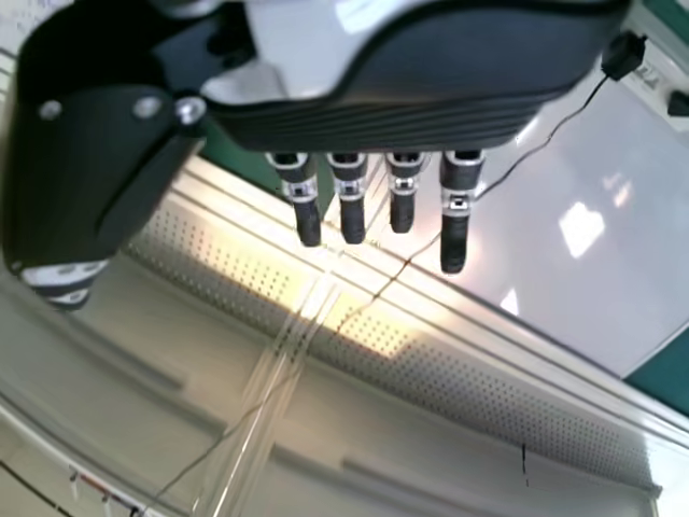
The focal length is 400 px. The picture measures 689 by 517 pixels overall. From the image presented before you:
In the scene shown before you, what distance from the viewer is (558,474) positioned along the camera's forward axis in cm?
90.6

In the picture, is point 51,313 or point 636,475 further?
point 636,475

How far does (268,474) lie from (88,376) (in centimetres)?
38.7

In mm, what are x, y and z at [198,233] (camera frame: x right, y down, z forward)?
(-341, -52, 778)

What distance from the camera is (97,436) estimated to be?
1.914 ft

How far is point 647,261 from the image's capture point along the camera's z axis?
62.3 centimetres

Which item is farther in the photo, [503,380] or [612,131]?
[503,380]

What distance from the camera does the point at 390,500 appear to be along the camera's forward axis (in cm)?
70.7

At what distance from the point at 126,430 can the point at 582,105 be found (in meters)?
0.918

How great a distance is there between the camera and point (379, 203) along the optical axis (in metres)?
0.679

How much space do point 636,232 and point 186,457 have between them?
34.51 inches

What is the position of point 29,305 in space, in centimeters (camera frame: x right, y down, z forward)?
(-69.7, 9.6, 66.2)

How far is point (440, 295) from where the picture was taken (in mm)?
746

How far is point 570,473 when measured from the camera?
3.027 feet

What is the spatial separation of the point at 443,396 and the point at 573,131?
62.7cm

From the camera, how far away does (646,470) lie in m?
0.922

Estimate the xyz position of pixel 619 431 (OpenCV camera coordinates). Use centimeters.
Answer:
(63.1, 43.1, 84.9)

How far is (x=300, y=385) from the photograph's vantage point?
83.4 centimetres

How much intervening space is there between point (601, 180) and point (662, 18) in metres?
0.278

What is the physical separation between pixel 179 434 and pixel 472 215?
0.652 metres

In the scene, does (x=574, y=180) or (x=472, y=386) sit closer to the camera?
(x=574, y=180)
